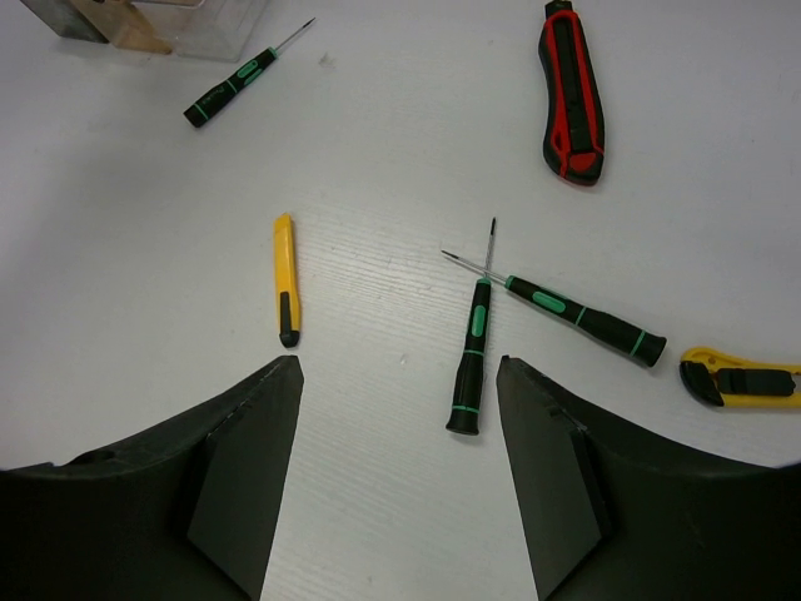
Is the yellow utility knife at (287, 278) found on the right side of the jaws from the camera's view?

No

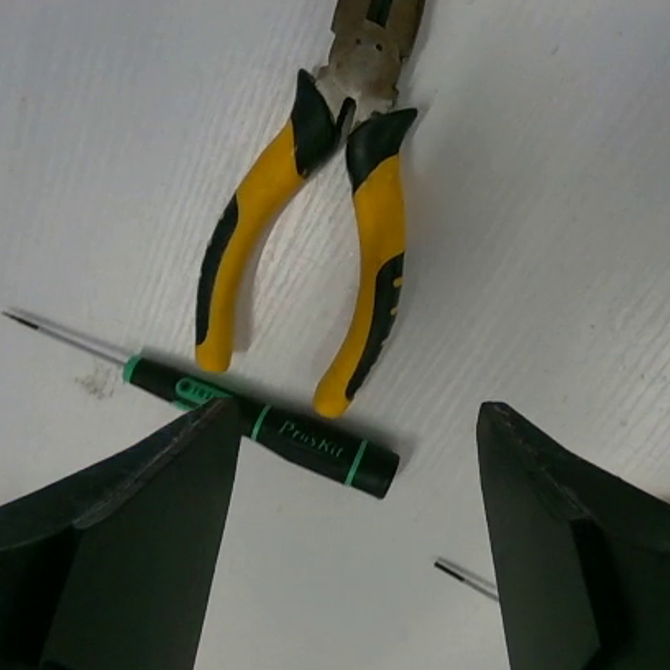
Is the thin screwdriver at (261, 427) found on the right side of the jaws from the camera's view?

No

